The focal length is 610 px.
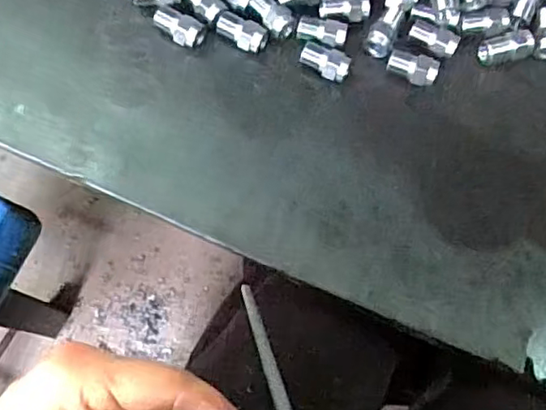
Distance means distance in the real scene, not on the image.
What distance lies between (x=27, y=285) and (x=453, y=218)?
2.420 feet

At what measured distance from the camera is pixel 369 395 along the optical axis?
0.402m

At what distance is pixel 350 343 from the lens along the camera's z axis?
38.8 centimetres

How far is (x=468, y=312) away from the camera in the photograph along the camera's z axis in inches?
12.71

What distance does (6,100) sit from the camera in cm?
35.1

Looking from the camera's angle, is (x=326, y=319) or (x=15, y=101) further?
(x=326, y=319)

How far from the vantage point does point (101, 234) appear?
0.924 m

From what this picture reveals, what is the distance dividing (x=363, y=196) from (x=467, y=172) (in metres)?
0.062

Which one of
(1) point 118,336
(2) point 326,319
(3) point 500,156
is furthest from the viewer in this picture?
(1) point 118,336

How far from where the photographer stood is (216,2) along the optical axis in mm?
357

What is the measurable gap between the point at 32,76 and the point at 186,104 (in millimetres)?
92

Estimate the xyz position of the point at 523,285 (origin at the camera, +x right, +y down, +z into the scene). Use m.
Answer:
(0.135, 0.043, 0.327)

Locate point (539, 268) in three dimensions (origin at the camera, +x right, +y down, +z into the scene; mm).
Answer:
(144, 34, 330)

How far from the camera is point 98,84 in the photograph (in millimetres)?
356

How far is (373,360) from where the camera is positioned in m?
0.393

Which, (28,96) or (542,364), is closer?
(542,364)

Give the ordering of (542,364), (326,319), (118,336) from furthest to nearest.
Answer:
(118,336) → (326,319) → (542,364)

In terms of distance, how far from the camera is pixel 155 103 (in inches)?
14.00

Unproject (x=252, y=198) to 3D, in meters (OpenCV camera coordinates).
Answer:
(-0.012, -0.004, 0.343)

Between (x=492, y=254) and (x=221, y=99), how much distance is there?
17.7 centimetres

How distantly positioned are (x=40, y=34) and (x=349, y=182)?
0.674 feet

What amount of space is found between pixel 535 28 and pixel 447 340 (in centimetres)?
19.3

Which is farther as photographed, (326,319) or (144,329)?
(144,329)
